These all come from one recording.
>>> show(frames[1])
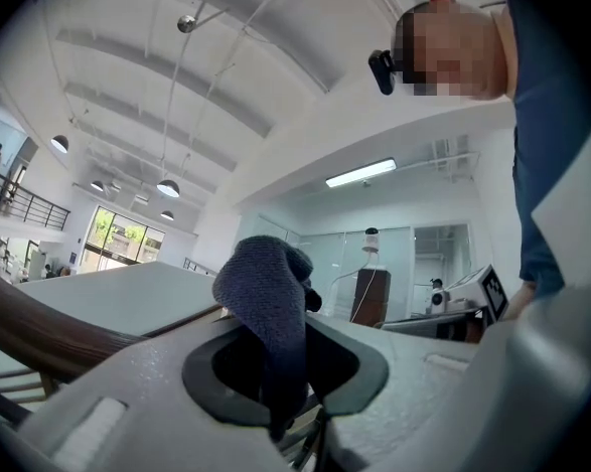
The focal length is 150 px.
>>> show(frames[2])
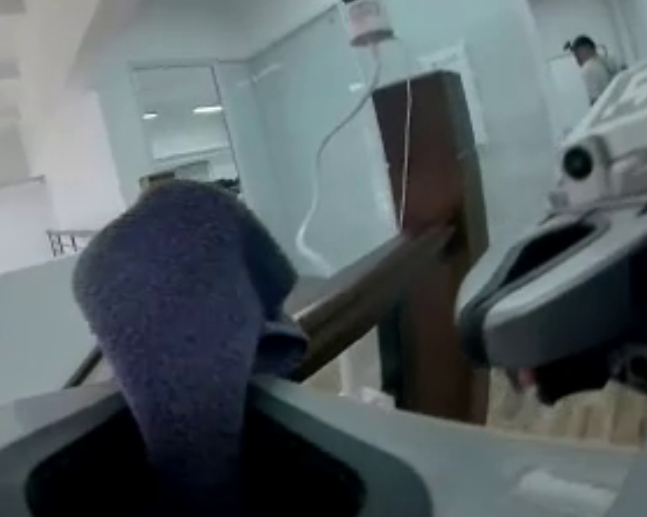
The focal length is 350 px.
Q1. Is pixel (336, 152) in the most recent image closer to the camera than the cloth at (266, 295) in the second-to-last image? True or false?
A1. False

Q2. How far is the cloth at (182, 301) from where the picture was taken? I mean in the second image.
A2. 0.08 m

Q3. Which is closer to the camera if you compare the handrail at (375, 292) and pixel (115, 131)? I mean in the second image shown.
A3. The handrail at (375, 292)

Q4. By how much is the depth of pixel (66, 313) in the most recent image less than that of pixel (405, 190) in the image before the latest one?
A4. 1.14 m

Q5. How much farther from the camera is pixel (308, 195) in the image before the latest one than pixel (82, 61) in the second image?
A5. 2.32 m

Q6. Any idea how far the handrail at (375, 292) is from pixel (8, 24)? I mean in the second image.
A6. 4.49 m

